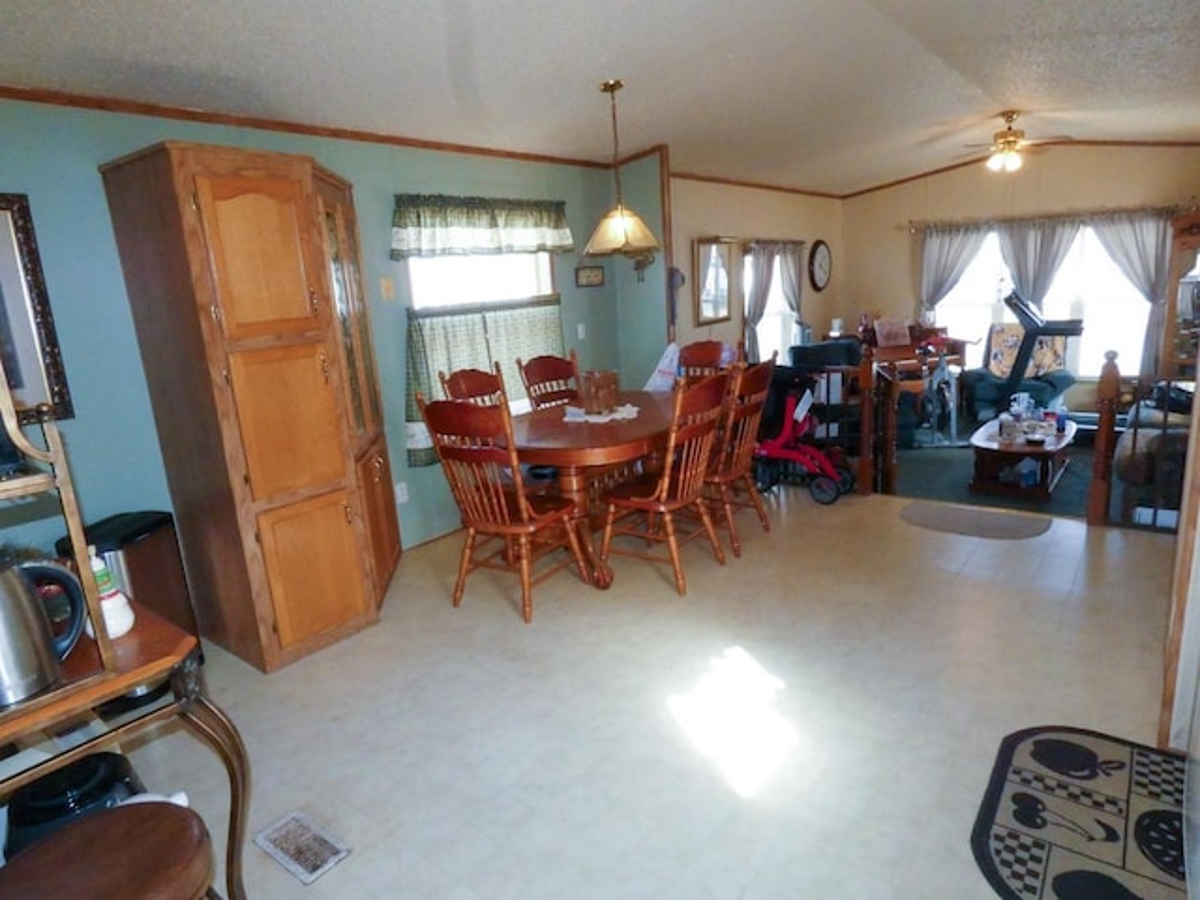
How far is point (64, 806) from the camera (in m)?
1.59
